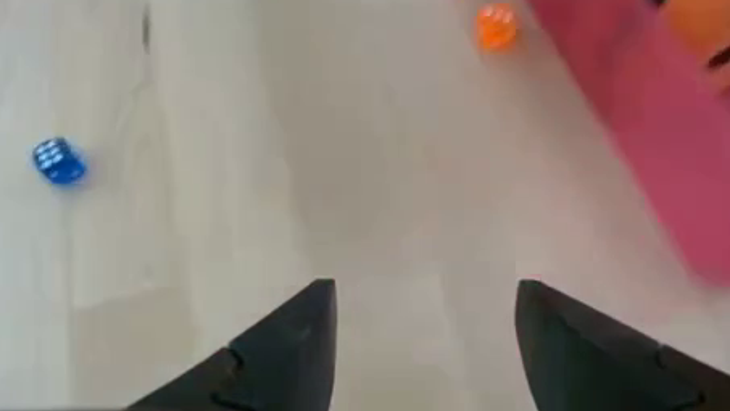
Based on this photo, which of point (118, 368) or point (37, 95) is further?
point (37, 95)

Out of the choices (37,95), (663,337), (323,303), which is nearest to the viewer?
(323,303)

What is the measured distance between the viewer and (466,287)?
0.637 feet

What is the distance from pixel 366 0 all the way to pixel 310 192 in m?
0.100

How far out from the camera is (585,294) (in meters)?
0.190

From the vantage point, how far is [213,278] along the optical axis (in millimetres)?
203

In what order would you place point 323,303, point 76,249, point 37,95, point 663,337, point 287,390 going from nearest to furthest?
point 287,390 < point 323,303 < point 663,337 < point 76,249 < point 37,95

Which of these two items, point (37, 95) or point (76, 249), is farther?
point (37, 95)

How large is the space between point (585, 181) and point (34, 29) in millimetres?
260

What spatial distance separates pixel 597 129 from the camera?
0.215m

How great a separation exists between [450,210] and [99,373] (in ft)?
0.472

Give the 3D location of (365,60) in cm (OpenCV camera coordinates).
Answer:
(0.0, -6.4, 23.5)

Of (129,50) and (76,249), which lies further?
(129,50)

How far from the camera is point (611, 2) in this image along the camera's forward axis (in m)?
0.187

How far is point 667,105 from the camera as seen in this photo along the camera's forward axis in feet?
0.584

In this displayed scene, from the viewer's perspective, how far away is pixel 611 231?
0.198 meters

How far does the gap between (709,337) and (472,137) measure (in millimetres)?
115

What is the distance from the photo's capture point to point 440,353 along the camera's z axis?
0.186 m

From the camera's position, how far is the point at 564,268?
19.4 centimetres

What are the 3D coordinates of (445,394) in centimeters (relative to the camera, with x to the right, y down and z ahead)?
(2.8, 6.6, 18.1)

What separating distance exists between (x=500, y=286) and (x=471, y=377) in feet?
0.115

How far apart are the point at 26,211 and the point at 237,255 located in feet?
0.302

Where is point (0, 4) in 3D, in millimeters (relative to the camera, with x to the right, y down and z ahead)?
(-177, -98, 261)
